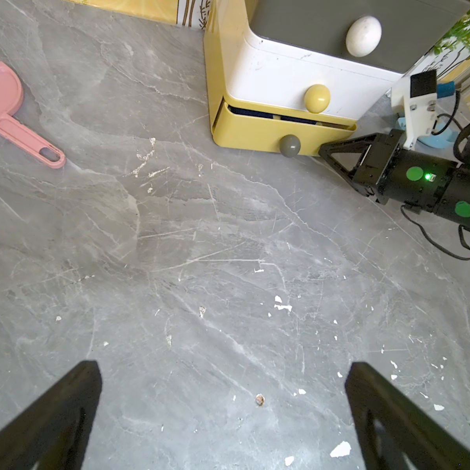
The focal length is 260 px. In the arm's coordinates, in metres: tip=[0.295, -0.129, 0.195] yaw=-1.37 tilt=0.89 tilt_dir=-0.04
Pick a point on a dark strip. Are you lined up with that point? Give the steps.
Dark strip: at (248, 112)
Spot straight below the gripper: (165, 355)
Gap right in the image ≈ 0.080 m
Gap up in the image ≈ 0.272 m
Image right, in the arm's axes = (cos(yaw), sin(yaw)) = (cos(-1.37), sin(-1.37)) = (0.199, -0.980)
Image up, in the arm's axes = (-sin(yaw), cos(yaw)) = (0.980, 0.199)
Move = gap right × image right + gap up × image up = 0.080 × (0.199, -0.980) + 0.272 × (0.980, 0.199) = (0.282, -0.024) m
Goal = tip + move = (0.295, -0.129) + (0.282, -0.024) = (0.577, -0.153) m
Length of the move = √(0.282² + (-0.024)²) = 0.283 m
Lined up (within 0.02 m)? 0.283 ≥ 0.02, so no
